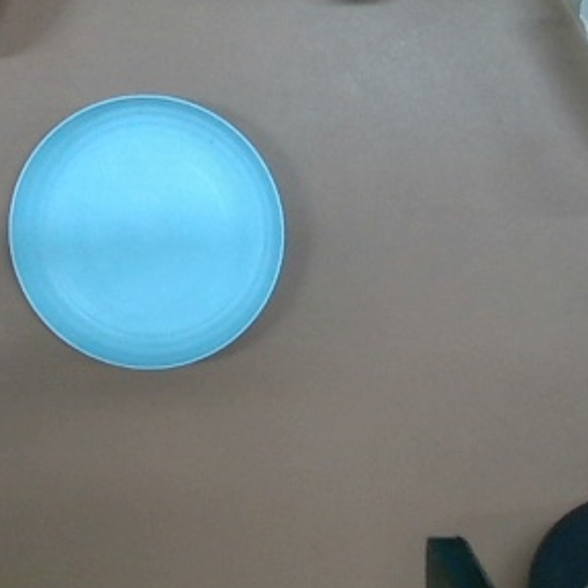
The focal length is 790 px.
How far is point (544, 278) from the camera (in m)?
0.59
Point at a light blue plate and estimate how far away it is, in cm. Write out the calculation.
Pixel: (145, 227)
Opposite edges: (9, 232), (282, 232)
Size in the image = 282 - 9 = 273 px
Real size ≈ 20.4 cm
Distance from the camera = focal length * real size / size in the image = 790 * 20.4 / 273 = 59.0 cm
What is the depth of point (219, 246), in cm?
59.3
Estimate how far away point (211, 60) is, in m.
0.57
